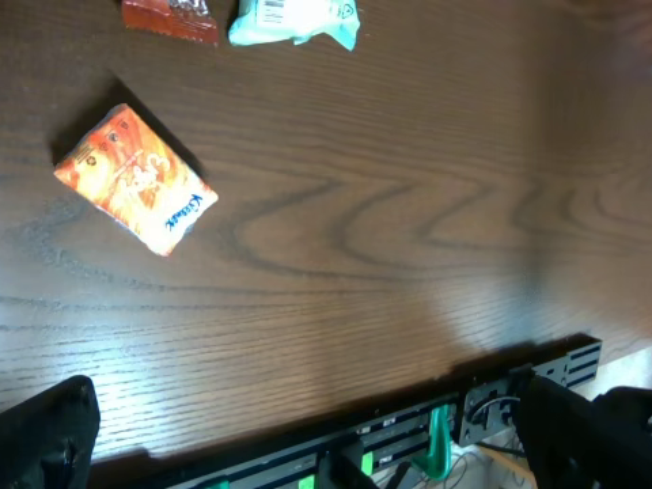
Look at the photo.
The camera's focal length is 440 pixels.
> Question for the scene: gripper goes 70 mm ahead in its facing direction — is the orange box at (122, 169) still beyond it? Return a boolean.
True
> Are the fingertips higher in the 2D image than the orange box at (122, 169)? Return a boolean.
False
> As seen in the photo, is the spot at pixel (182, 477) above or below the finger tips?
Below
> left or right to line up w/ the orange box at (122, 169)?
Left
